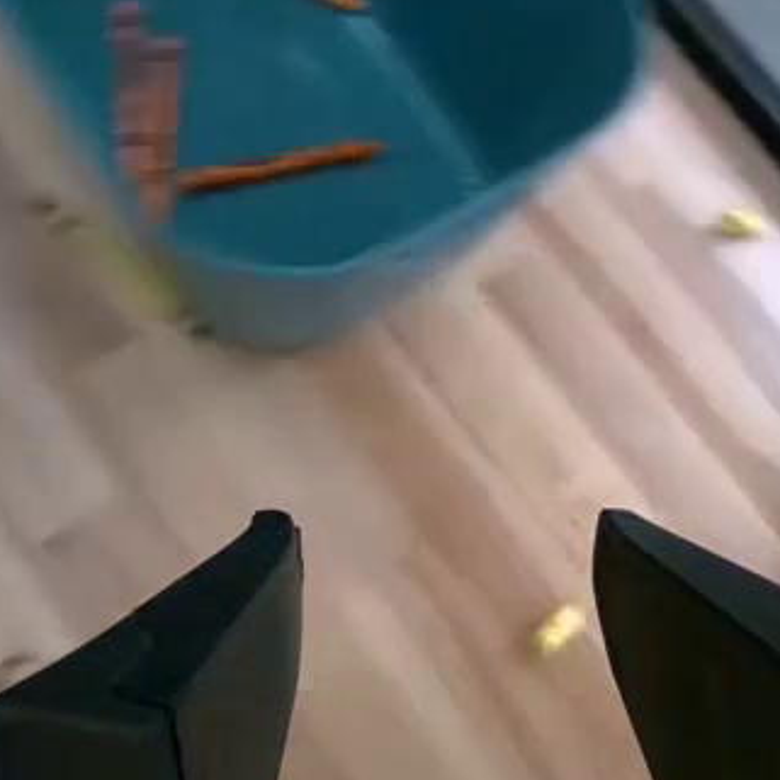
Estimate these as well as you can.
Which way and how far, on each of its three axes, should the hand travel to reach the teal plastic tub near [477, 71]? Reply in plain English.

3.0 centimeters right, 7.4 centimeters up and 28.2 centimeters forward, relative to the hand.

